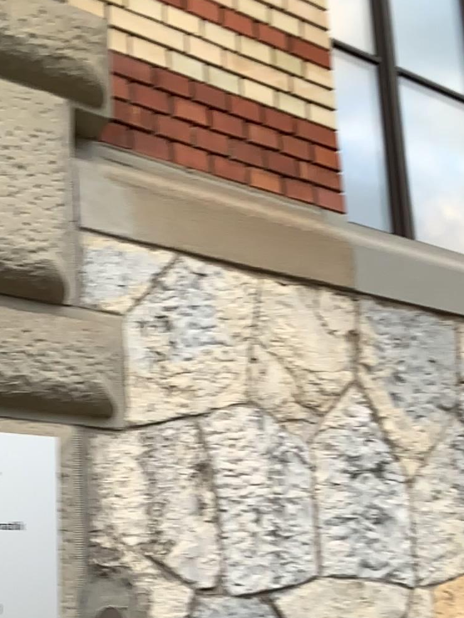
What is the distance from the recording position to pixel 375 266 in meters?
2.94

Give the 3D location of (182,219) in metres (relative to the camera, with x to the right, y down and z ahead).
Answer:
(-0.12, -0.22, 2.55)

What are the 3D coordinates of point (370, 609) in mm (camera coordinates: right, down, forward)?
(364, 786, 2549)

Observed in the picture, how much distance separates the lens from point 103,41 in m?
2.53

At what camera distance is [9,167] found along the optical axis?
2.19 metres

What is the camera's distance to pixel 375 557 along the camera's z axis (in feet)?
8.57

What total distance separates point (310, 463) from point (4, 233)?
98 cm

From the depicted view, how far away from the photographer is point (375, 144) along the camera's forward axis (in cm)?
368

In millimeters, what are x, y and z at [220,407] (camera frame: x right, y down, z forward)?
(-29, 242, 2448)

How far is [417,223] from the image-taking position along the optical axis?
157 inches

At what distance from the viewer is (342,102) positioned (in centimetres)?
342

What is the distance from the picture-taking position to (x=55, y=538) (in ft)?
6.47

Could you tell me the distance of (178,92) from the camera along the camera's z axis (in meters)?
2.85
